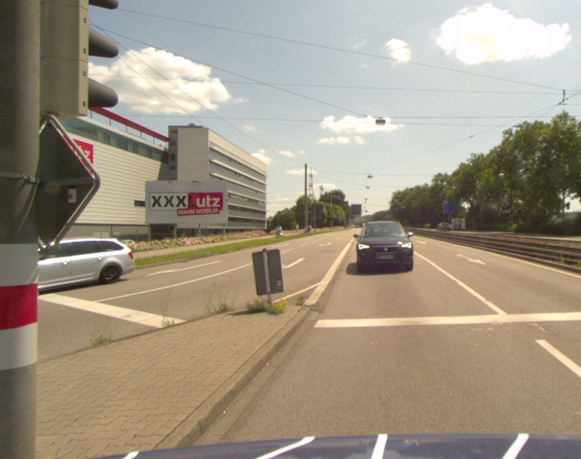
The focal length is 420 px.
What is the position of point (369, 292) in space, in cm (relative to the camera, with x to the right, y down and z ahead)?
(198, 153, 992)

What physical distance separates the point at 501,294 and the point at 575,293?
1498 mm

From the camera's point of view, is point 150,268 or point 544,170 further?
point 544,170

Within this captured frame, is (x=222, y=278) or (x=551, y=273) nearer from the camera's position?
(x=551, y=273)

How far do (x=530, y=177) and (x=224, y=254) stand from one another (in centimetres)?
4473

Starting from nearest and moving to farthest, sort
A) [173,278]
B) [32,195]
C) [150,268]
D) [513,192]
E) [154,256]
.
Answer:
[32,195] < [173,278] < [150,268] < [154,256] < [513,192]

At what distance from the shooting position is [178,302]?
33.9ft

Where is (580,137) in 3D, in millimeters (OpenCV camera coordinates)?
(36803, -11742, 45985)

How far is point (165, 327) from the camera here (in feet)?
25.9

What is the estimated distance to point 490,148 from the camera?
58.8 metres

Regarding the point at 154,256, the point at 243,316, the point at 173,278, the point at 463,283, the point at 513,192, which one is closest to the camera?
the point at 243,316

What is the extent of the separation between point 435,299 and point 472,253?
35.3 feet

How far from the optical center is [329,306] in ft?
27.9

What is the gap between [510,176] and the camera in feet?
197

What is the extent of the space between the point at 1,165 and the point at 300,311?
80.8 metres

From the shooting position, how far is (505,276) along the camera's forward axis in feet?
34.4

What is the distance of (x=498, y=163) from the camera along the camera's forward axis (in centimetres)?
5894

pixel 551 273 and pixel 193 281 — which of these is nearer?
pixel 551 273

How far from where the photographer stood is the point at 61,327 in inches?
339

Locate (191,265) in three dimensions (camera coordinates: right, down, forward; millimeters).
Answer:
(-4005, 1582, 19543)

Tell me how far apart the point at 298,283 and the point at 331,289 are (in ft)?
5.23

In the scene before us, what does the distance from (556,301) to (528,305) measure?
0.58 meters

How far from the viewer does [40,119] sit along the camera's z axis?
311 centimetres
